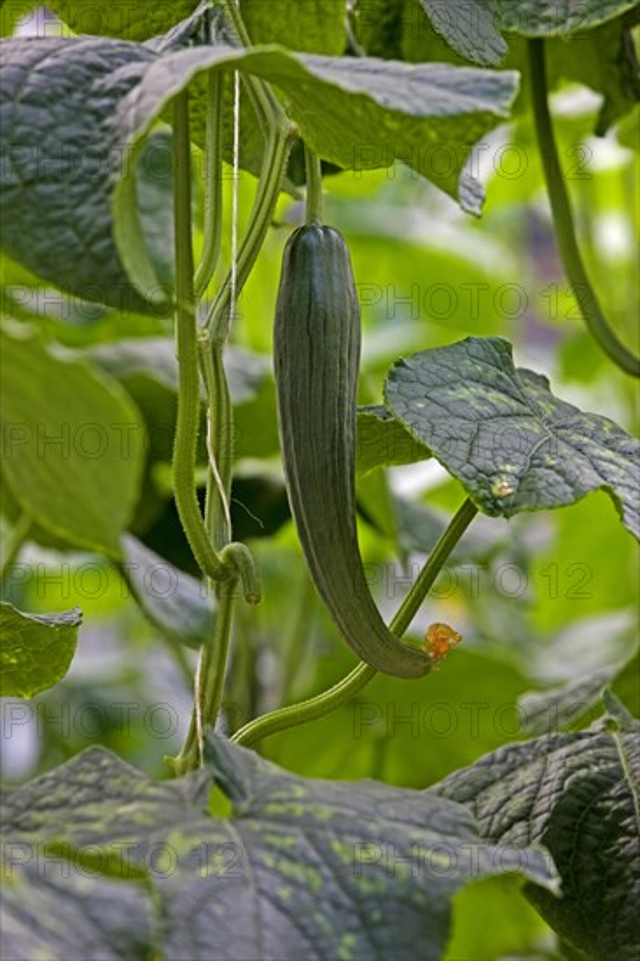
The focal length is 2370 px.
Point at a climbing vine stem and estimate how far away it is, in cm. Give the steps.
Position in the image: (362, 670)
Endpoints: (245, 746), (476, 507)
Apparent size = sqrt((476 - 245)**2 + (746 - 507)**2) = 332 px
Physical size ~ 17.9 cm
Distance = focal length * physical size / apparent size = 2370 * 17.9 / 332 = 127.8 cm
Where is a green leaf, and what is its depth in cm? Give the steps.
Position in the image: (350, 109)
Endpoints: (137, 88), (507, 116)
Apparent size = sqrt((507 - 137)**2 + (116 - 88)**2) = 371 px
Physical size ~ 16.7 cm
Distance = focal length * physical size / apparent size = 2370 * 16.7 / 371 = 106.7 cm
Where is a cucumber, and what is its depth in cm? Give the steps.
Position in the image: (327, 437)
Endpoints: (299, 228), (366, 661)
Apparent size = sqrt((366 - 299)**2 + (661 - 228)**2) = 438 px
Physical size ~ 22.1 cm
Distance = focal length * physical size / apparent size = 2370 * 22.1 / 438 = 119.6 cm
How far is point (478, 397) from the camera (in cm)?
127.1
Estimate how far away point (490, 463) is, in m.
1.202
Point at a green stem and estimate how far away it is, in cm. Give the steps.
Position in the image: (187, 360)
Endpoints: (177, 98), (201, 570)
Apparent size = sqrt((201 - 177)**2 + (570 - 98)**2) = 473 px
Physical size ~ 23.4 cm
Distance = focal length * physical size / apparent size = 2370 * 23.4 / 473 = 117.2 cm
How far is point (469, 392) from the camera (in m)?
1.272
